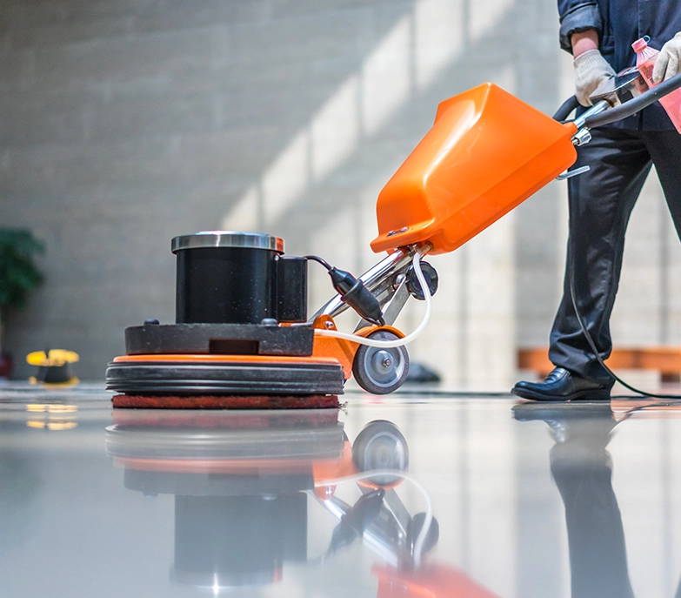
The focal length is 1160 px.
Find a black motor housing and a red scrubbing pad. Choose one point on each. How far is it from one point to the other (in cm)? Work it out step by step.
Black motor housing: pixel (238, 279), depth ≈ 221.2 cm
Red scrubbing pad: pixel (227, 401), depth ≈ 213.4 cm
Gap across the image ≈ 22.5 cm
Depth gap = 221.2 - 213.4 = 7.8 cm
Straight-line distance = √(gap across the image² + depth gap²) = √(22.5² + 7.8²) = 23.8 cm
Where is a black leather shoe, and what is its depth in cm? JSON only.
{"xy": [563, 387], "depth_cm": 272.5}
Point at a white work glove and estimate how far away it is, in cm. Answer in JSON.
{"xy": [592, 76], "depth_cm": 264.0}
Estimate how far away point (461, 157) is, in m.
2.33
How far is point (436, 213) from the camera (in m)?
2.31
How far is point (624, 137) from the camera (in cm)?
274.2
